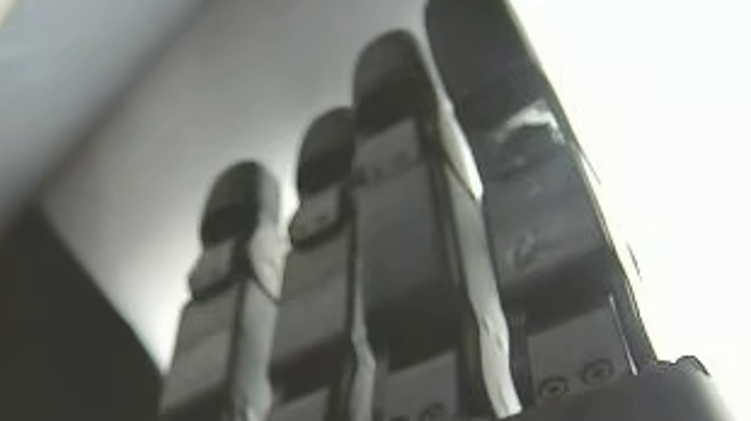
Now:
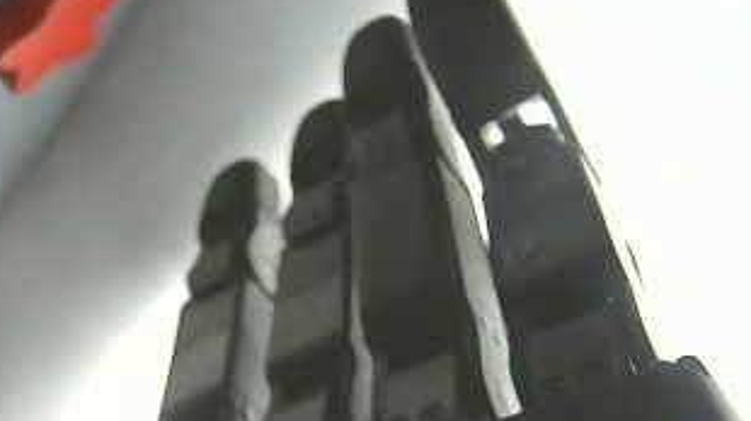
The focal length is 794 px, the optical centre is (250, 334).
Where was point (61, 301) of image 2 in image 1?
[218, 150]
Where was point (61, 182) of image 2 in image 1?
[243, 14]
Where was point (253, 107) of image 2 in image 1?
out of view
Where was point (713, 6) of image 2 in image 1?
out of view
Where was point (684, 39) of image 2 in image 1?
out of view
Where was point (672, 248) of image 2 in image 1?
out of view
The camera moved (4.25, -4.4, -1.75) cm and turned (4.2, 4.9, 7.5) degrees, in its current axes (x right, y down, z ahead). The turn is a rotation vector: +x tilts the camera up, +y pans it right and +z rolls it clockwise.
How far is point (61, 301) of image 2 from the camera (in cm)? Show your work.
In image 1: (218, 150)
Lens distortion: small
With the camera's turn undone = (218, 150) rotated by (-4.2, -4.9, -7.5) degrees = (131, 219)
Disparity in y = 219 - 301 = -82 px
Pixels from centre = 219 - 334 = -115 px
Depth = (focal length * move down - pixels from centre * move ahead) / disparity = (794 * (-4.4) - (-115) * (-1.75)) / (-82) = (-3493.6 - 201.25) / (-82) = -3694.85 / (-82) = 45.1 cm
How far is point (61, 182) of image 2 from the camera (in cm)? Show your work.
In image 1: (243, 14)
Lens distortion: small
With the camera's turn undone = (243, 14) rotated by (-4.2, -4.9, -7.5) degrees = (139, 86)
Disparity in y = 86 - 182 = -96 px
Pixels from centre = 86 - 334 = -248 px
Depth = (focal length * move down - pixels from centre * move ahead) / disparity = (794 * (-4.4) - (-248) * (-1.75)) / (-96) = (-3493.6 - 434) / (-96) = -3927.6 / (-96) = 40.9 cm
